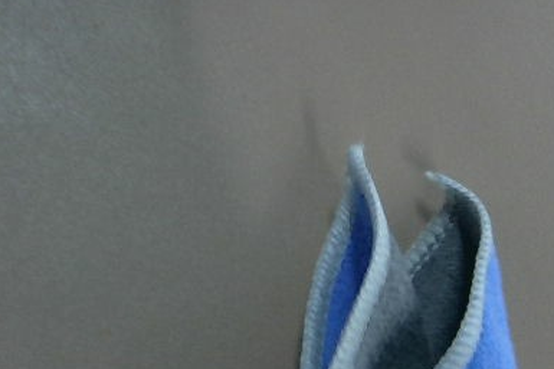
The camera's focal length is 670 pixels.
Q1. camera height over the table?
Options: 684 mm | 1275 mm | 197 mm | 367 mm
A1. 197 mm

